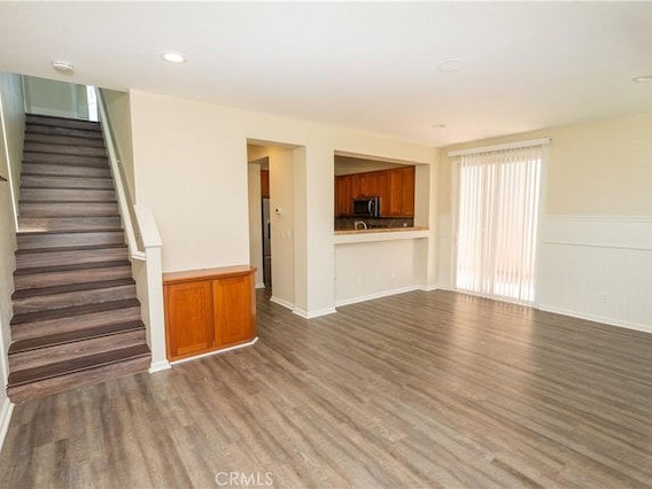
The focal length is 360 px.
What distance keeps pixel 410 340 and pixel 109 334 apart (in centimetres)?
302

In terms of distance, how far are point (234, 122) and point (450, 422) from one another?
3573 mm

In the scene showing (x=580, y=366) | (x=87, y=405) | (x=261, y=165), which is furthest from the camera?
(x=261, y=165)

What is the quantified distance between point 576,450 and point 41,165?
621cm

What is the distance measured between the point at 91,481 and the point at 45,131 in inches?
205

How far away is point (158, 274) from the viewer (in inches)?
127

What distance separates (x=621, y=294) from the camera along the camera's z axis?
4330 mm

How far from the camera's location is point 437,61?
2613 millimetres

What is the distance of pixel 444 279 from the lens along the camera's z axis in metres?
6.43

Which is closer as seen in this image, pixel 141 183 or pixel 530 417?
pixel 530 417

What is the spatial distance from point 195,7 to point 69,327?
294 cm

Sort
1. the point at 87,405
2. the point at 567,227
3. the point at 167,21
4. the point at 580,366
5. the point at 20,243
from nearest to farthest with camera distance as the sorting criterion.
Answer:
the point at 167,21 → the point at 87,405 → the point at 580,366 → the point at 20,243 → the point at 567,227

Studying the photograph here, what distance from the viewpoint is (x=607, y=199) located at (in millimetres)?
4362

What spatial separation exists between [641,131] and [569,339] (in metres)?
2.58

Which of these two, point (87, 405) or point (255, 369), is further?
point (255, 369)

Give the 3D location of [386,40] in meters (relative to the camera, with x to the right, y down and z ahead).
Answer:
(0.40, -1.34, 2.32)

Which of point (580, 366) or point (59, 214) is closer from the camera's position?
point (580, 366)

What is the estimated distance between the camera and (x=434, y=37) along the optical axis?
2.26 metres

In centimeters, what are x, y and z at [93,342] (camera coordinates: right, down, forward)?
(-207, 88, 324)

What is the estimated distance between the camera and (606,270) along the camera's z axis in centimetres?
443

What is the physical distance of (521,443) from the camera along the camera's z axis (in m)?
2.21

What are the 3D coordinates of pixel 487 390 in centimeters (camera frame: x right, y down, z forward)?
(132, 119, 285)

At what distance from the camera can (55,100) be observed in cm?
680
